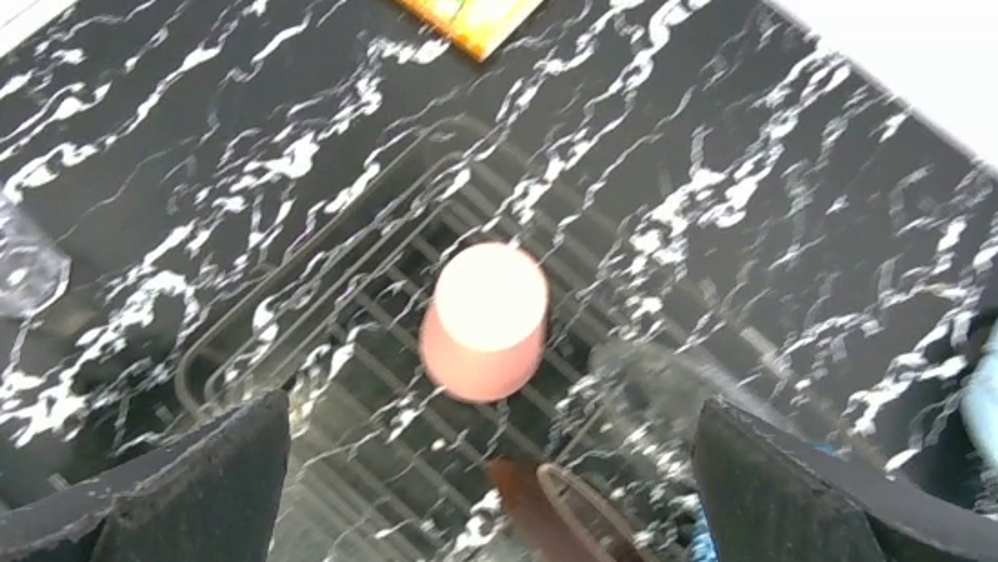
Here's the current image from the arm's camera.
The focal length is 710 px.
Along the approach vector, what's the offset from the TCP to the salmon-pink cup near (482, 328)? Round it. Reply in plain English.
Only counting the approach direction, the salmon-pink cup near (482, 328) is forward of the fingertip plane by 17 centimeters.
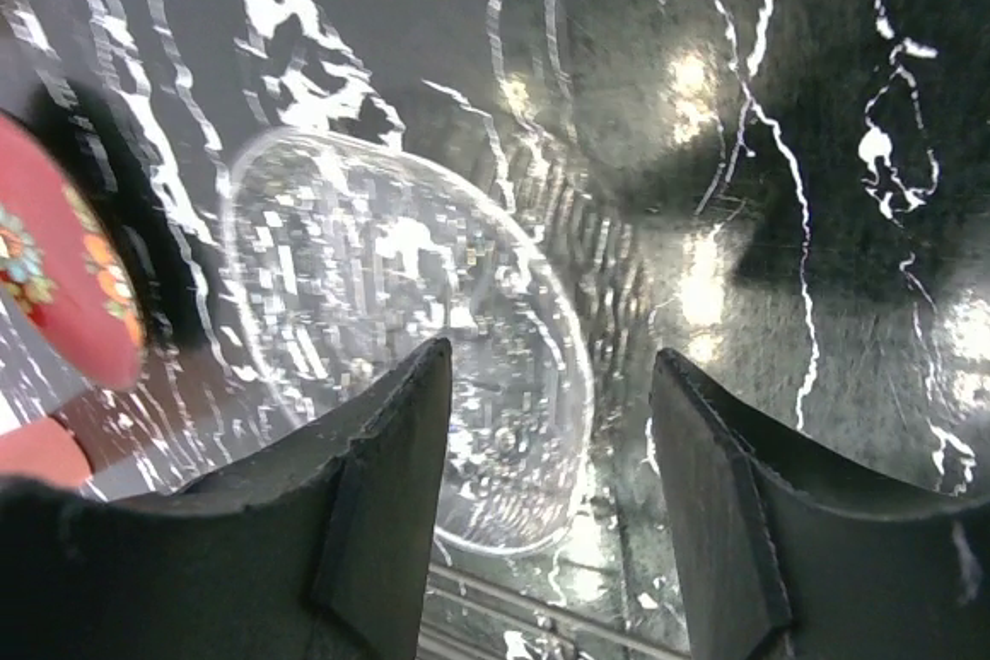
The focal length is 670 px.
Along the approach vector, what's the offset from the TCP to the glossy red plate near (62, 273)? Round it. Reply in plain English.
Only counting the approach direction, the glossy red plate near (62, 273) is forward of the fingertip plane by 15 centimeters.
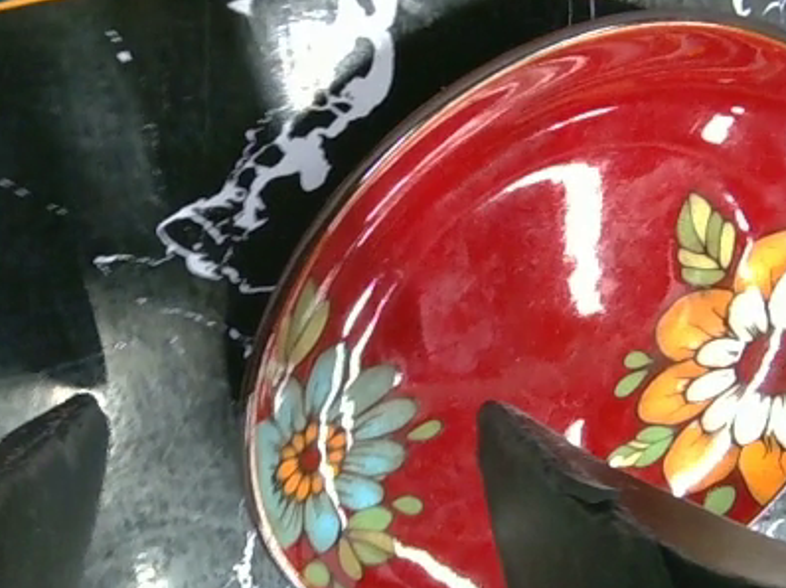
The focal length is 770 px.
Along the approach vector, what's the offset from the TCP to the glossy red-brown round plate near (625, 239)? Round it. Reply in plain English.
Only counting the approach direction, the glossy red-brown round plate near (625, 239) is forward of the fingertip plane by 4 centimeters.
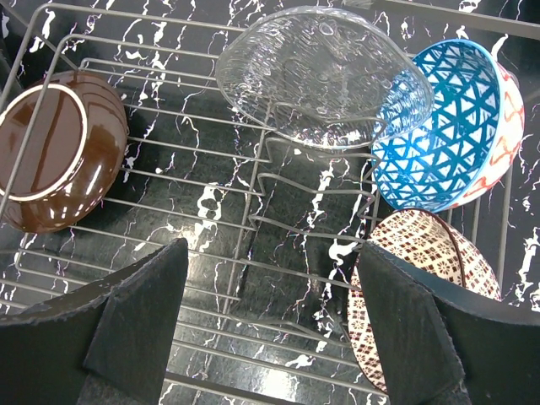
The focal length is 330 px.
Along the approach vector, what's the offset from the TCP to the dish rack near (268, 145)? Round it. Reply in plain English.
Only counting the approach direction, the dish rack near (268, 145) is forward of the fingertip plane by 17 centimeters.
